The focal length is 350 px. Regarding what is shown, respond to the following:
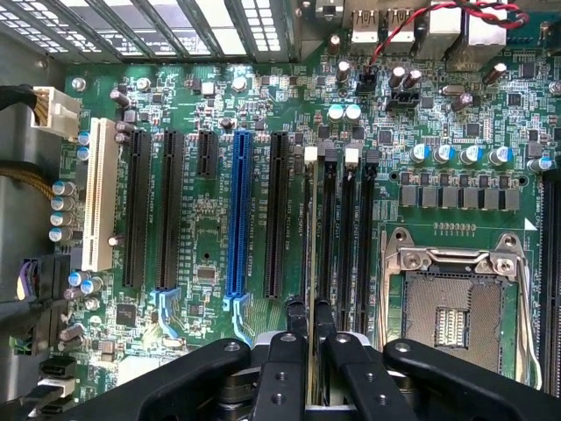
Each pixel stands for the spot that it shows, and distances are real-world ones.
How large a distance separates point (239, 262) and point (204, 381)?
0.314 feet

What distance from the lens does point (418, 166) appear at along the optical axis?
18.6cm

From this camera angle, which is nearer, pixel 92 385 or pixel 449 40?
pixel 449 40

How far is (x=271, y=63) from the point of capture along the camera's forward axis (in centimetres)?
19.7

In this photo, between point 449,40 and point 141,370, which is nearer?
point 449,40

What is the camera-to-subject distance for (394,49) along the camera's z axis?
18.3 centimetres

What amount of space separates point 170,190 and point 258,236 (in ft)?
0.180

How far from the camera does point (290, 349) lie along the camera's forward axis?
0.339 ft

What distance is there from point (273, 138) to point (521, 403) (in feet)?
0.489

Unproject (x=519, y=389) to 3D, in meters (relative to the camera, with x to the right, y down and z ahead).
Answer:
(0.056, 0.041, 0.080)

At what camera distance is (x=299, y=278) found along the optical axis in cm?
19.0

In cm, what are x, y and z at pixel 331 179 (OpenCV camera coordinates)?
(2.8, -1.9, 18.5)

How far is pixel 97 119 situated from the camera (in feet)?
0.627

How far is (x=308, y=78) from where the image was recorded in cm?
19.4

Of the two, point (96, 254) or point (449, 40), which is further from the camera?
point (96, 254)

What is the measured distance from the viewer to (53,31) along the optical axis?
174mm

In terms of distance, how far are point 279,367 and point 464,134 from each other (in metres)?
0.160

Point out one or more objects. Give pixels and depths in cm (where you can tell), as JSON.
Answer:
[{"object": "motherboard", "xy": [202, 219], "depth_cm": 19.8}, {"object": "ram", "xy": [309, 228]}]
